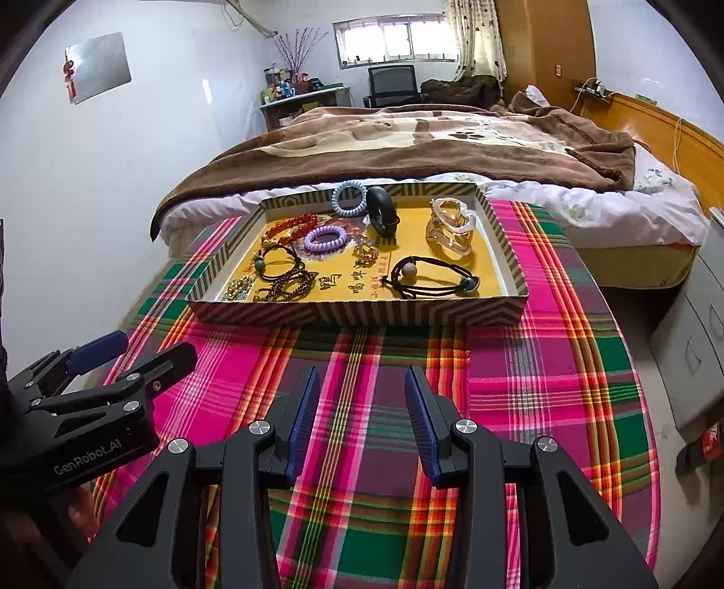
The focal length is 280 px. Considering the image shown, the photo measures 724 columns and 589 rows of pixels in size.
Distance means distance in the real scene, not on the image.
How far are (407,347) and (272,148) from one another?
2.802 feet

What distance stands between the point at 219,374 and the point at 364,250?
7.81 inches

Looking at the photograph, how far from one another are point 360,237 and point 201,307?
0.650 ft

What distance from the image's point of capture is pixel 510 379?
18.0 centimetres

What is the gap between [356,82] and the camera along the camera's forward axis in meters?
2.029

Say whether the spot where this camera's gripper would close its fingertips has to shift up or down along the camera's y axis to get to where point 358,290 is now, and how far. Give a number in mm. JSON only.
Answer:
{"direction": "up", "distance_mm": 49}

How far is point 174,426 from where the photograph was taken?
0.186 metres

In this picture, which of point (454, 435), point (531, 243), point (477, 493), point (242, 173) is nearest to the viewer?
point (477, 493)

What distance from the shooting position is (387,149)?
2.458 feet

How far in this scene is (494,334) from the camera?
21.0cm

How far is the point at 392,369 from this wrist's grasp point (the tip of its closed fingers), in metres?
0.080

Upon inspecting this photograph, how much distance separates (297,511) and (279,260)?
269 mm

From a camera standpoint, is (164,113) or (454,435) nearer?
(454,435)

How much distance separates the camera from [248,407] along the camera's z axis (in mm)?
197

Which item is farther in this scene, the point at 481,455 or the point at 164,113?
the point at 164,113

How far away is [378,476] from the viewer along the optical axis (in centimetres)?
15.0

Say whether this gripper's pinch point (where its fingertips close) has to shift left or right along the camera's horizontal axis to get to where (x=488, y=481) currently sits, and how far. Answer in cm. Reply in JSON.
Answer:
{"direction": "right", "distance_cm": 3.0}

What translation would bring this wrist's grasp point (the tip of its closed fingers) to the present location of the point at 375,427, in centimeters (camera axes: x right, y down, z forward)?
(0.9, 4.6, 4.6)

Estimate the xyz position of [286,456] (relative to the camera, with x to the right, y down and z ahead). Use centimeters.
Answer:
(-2.1, 4.3, 6.8)

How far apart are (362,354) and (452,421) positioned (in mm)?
141

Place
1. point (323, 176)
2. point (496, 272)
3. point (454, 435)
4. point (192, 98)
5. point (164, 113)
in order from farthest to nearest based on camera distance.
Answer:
point (192, 98) → point (164, 113) → point (323, 176) → point (496, 272) → point (454, 435)

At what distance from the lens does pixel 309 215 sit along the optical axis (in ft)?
1.252

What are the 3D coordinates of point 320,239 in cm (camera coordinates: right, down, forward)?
(-5.0, -8.1, 34.1)

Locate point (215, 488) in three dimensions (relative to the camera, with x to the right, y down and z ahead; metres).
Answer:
(-0.104, 0.133, 0.148)

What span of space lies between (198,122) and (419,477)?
207.6cm

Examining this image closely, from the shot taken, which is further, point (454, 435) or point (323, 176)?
point (323, 176)

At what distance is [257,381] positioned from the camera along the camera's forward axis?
0.214 meters
